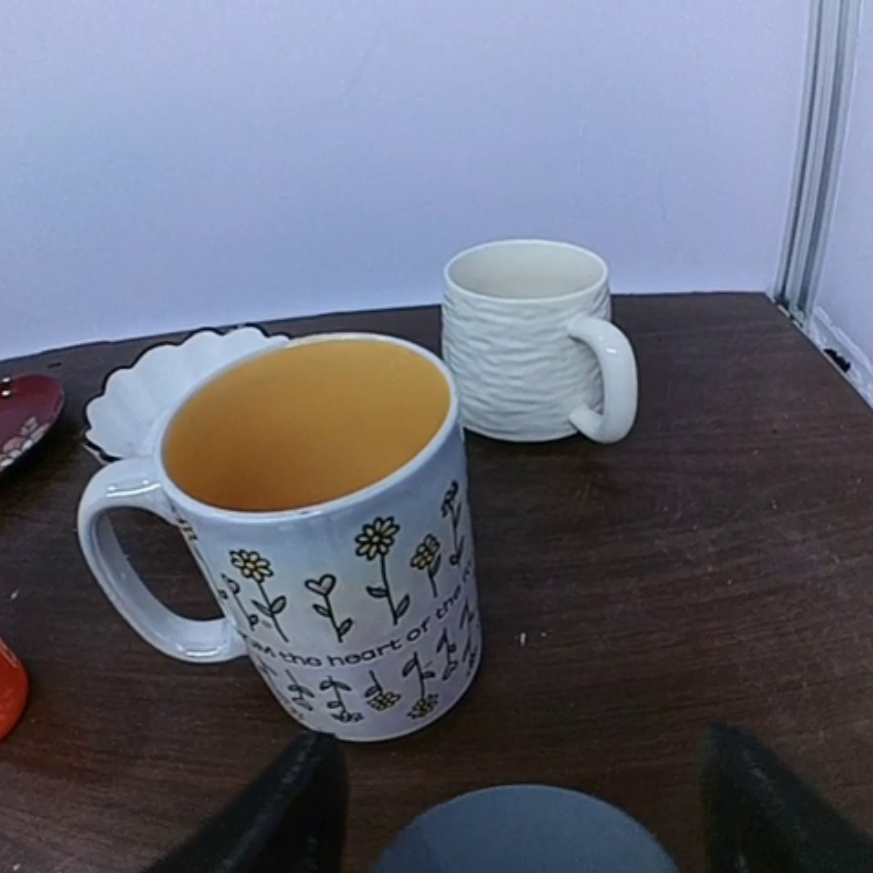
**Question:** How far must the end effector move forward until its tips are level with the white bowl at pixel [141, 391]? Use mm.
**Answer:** approximately 262 mm

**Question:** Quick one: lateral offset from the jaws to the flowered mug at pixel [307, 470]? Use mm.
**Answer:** left 73 mm

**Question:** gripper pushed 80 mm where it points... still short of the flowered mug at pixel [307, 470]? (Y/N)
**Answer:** Y

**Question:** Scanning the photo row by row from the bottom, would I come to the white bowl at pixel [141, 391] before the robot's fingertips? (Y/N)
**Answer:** N

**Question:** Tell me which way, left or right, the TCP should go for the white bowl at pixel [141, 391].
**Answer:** left

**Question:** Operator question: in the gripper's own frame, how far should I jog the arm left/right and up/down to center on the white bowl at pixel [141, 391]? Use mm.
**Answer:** left 238 mm, down 27 mm

